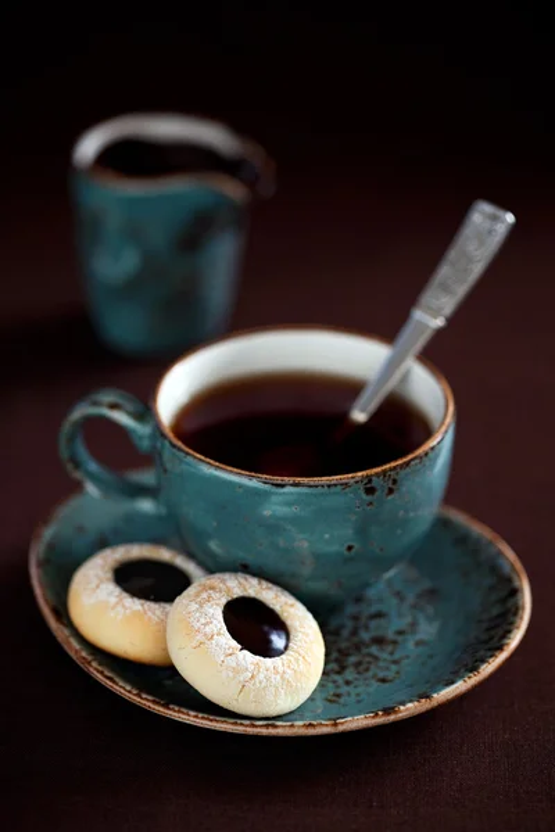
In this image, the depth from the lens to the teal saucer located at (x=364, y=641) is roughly 58 centimetres.
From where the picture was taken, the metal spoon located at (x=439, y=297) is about 61 centimetres away.
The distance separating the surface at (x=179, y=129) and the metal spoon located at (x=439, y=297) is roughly 22 centimetres.
